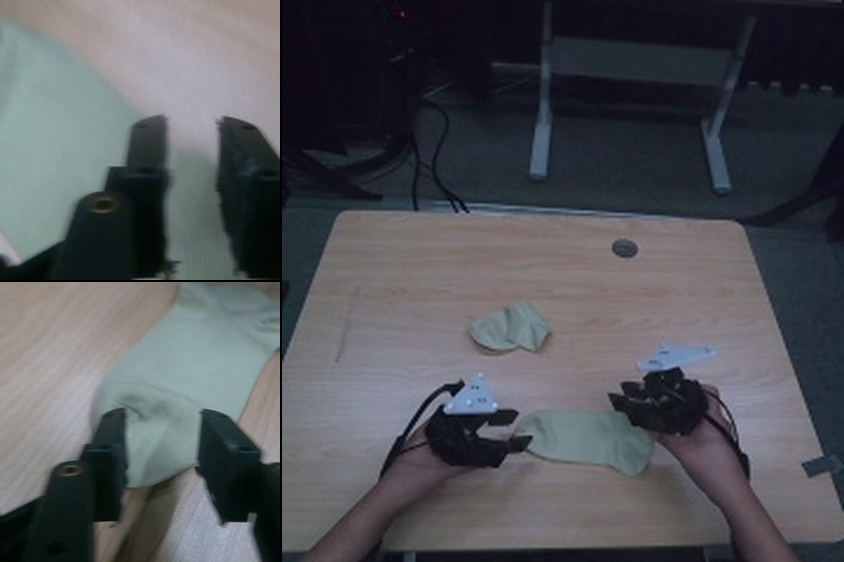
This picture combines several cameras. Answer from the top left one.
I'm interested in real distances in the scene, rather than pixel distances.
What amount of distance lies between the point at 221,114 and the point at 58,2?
4.39 inches

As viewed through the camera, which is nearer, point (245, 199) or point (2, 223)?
point (245, 199)

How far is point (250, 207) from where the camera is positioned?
0.07 metres

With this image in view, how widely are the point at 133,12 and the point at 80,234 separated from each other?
15.6cm

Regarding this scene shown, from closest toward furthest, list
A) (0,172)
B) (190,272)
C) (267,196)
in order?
(267,196) → (190,272) → (0,172)

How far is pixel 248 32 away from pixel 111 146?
90mm

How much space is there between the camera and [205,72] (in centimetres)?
17.6

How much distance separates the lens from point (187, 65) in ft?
0.58

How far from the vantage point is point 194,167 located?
157mm

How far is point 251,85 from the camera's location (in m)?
0.17

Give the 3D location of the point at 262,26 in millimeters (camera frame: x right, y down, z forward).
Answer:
(62, -58, 183)

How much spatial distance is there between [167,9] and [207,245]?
0.402 ft

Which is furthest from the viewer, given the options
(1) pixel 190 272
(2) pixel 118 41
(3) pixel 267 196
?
(2) pixel 118 41

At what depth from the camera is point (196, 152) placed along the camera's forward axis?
160 mm

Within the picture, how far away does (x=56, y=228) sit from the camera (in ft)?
0.50

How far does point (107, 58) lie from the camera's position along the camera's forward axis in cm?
18.5

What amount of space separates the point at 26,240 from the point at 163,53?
10.6 cm

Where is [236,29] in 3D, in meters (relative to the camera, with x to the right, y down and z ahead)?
(0.049, -0.056, 0.184)

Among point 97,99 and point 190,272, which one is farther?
point 97,99

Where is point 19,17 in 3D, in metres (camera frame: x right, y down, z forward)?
(-0.066, -0.067, 0.203)

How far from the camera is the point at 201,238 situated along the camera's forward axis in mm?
143

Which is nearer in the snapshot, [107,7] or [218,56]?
[218,56]

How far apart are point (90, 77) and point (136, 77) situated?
0.02m
